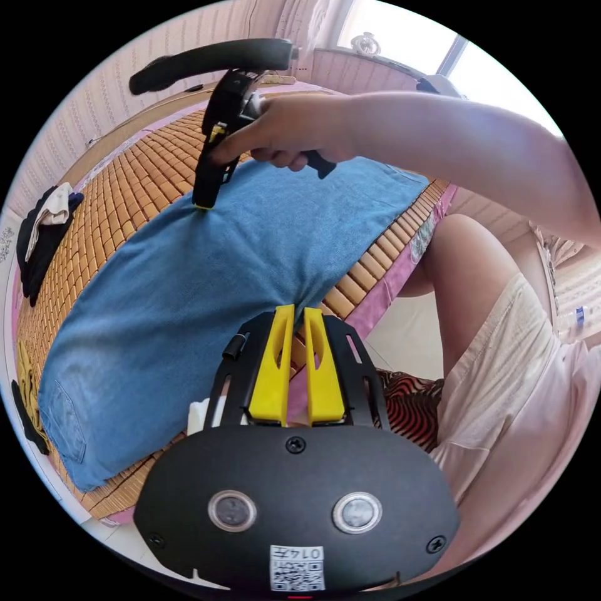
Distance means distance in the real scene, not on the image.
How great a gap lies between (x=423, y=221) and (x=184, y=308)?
1.370 feet

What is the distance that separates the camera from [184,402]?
14.3cm

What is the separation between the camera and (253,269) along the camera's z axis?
19.1 centimetres

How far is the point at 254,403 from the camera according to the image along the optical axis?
0.206 feet

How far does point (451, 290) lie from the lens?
0.824 feet

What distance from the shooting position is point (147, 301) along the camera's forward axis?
16.1cm

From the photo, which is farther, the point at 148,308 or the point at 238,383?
the point at 148,308

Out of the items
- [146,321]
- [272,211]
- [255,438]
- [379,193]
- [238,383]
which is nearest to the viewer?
[255,438]

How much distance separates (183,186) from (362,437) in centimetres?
38.9

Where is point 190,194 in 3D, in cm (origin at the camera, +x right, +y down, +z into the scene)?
(-16.9, -16.6, 19.8)

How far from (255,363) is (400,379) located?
36.9 cm

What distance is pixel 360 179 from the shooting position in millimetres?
270

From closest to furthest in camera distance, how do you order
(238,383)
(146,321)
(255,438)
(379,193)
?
(255,438), (238,383), (146,321), (379,193)

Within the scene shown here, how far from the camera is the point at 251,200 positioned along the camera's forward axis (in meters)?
0.216

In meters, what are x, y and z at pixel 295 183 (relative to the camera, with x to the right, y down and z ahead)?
(-0.013, -0.192, 0.238)

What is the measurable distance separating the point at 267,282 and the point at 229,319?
2.26 inches

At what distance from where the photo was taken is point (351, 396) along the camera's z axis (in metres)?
0.066

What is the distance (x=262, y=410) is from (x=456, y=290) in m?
0.338

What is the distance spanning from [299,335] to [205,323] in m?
0.100

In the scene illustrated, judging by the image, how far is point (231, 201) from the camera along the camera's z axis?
0.211 m

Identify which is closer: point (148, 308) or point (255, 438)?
point (255, 438)

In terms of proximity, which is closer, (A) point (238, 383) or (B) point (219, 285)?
(A) point (238, 383)

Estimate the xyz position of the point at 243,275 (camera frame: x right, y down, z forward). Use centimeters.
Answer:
(-6.7, -3.3, 18.7)
